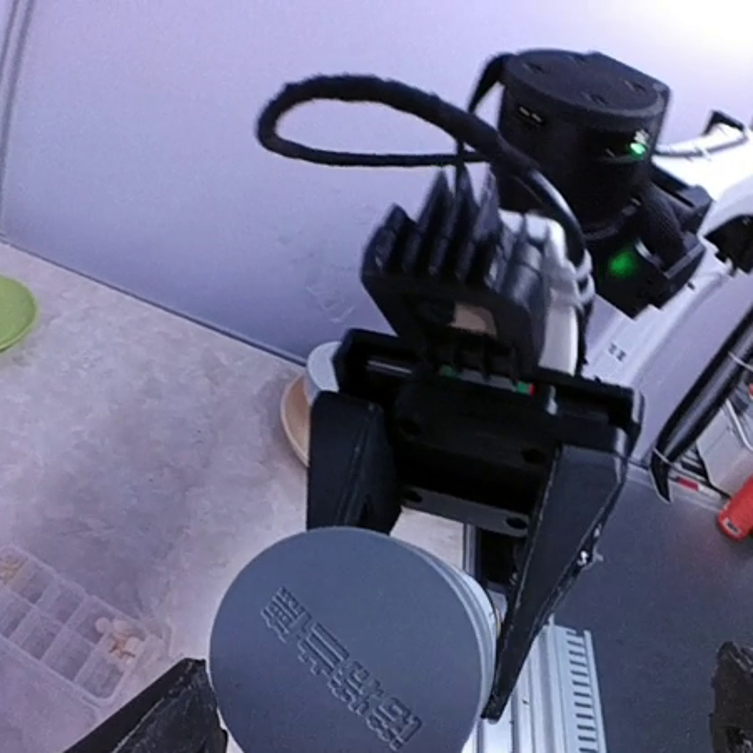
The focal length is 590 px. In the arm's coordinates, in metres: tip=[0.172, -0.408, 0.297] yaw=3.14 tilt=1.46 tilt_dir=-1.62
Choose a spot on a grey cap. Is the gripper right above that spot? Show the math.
Grey cap: at (353, 643)
Where the gripper would land: (464, 693)
Gap right in the image ≈ -0.021 m
Gap up in the image ≈ 0.004 m
Image right, in the arm's axes = (cos(yaw), sin(yaw)) = (cos(3.14), sin(3.14)) = (-1.000, 0.002)
Image up, in the arm's axes = (-sin(yaw), cos(yaw)) = (-0.002, -1.000)
Move = gap right × image right + gap up × image up = -0.021 × (-1.000, 0.002) + 0.004 × (-0.002, -1.000) = (0.021, -0.004) m
Target = tip + move = (0.172, -0.408) + (0.021, -0.004) = (0.193, -0.412) m
Length of the move = √(0.021² + (-0.004)²) = 0.021 m
Lined up (within 0.02 m)? 0.021 ≥ 0.02, so no
